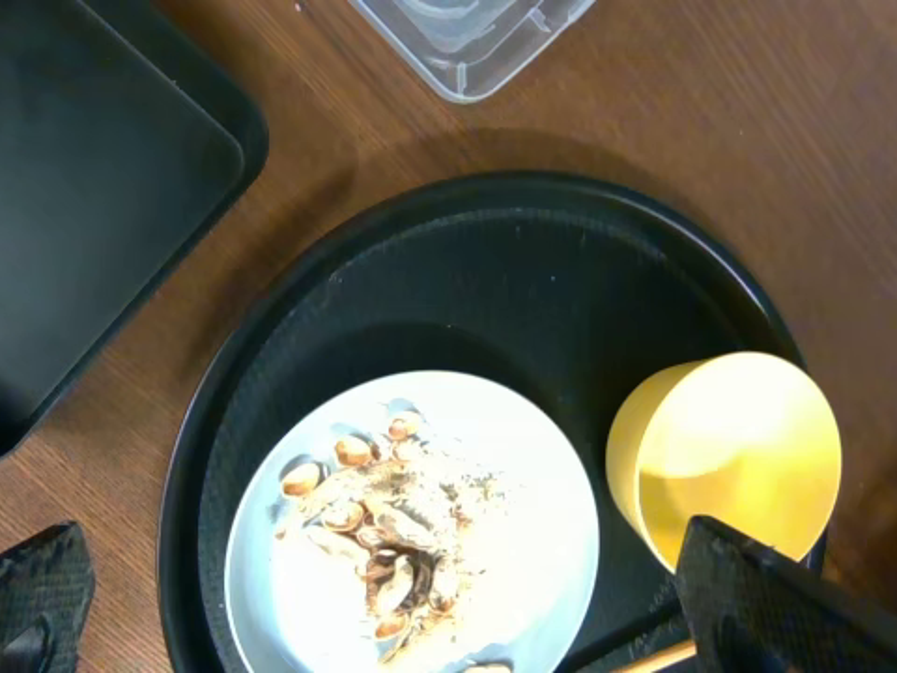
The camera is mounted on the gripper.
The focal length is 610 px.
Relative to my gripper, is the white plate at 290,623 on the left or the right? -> left
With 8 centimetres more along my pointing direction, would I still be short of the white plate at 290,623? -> yes
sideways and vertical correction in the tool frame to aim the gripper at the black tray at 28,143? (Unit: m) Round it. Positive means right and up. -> [-0.16, 0.03]
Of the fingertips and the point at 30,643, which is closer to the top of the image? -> the fingertips
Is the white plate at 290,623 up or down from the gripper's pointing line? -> down
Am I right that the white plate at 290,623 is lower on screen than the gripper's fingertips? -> yes
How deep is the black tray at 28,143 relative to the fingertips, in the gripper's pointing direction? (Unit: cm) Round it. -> 20
